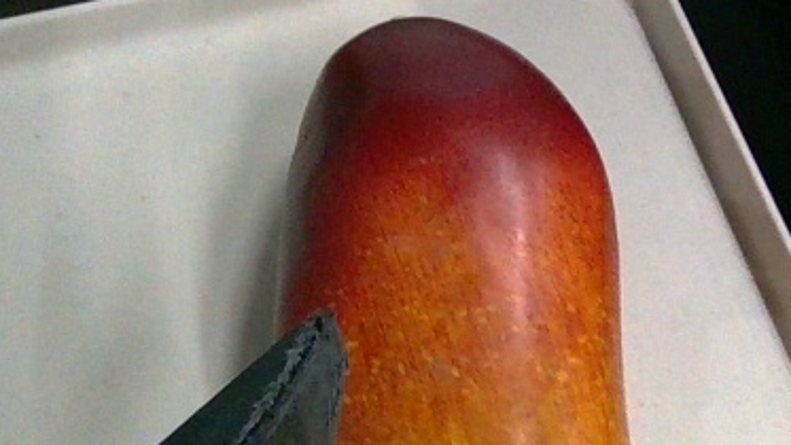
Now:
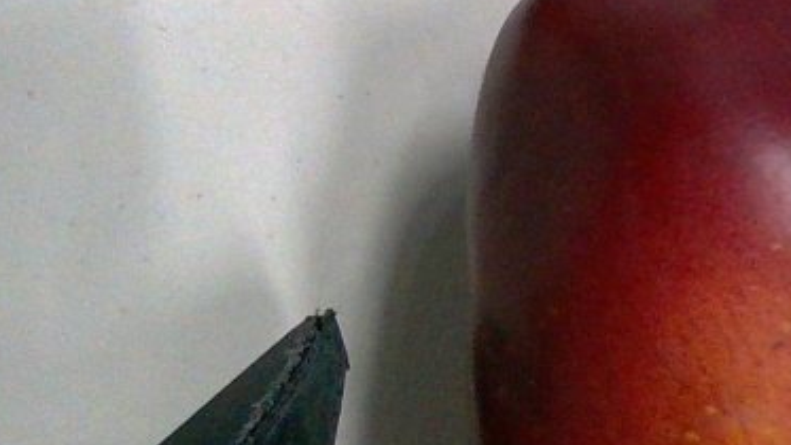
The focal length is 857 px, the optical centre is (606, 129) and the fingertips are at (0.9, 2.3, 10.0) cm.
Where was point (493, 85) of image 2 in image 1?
[309, 107]
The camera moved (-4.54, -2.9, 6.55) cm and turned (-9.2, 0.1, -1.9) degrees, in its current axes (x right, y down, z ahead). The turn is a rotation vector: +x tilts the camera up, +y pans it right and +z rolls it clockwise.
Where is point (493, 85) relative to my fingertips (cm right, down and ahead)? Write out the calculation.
In image 1: (309, 107)
Lens distortion: small
With the camera's turn undone = (309, 107) rotated by (9.2, -0.1, 1.9) degrees = (305, -43)
Shift in x = 305 − 493 = -188 px
Pixels from centre = 305 − 606 = -301 px
Depth = (focal length × move right − pixels from centre × move ahead) ÷ shift = (857 × (-4.54) − (-301) × 6.55) ÷ (-188) = (-3890.78 − (-1971.55)) ÷ (-188) = -1919.23 ÷ (-188) = 10.2 cm
Right of the camera = (x − centre x) × depth ÷ focal length = (493 − 606) × 10.2 ÷ 857 = -1.3 cm
Down from the camera = (y − centre y) × depth ÷ focal length = (85 − 129) × 10.2 ÷ 857 = -0.5 cm
From the fingertips = (right, down, depth) − fingertips = (-1.3, -0.5, 10.2) − (0.9, 2.3, 10.0) = (-2.2, -2.8, 0.2) cm
Would closing now pinch that exact spot? no
